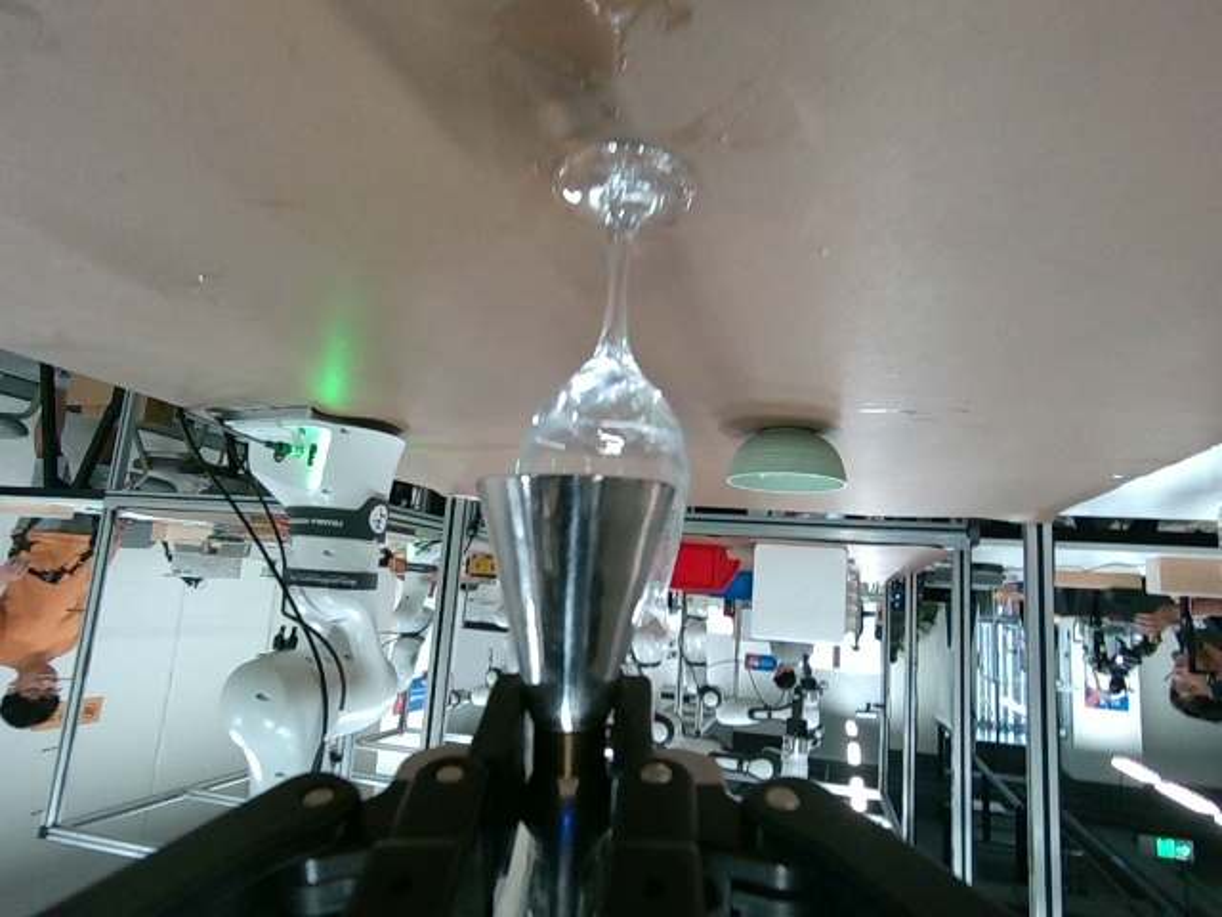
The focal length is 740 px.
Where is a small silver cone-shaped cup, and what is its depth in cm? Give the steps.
Position in the image: (575, 535)
Opposite edges: (577, 476), (577, 730)
Size in the image = 730 − 476 = 254 px
Actual size ≈ 4.9 cm
Distance = focal length × actual size / size in the image = 740 × 4.9 / 254 = 14.3 cm
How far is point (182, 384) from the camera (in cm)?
80.7
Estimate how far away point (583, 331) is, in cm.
56.2
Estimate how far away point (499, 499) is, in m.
0.147
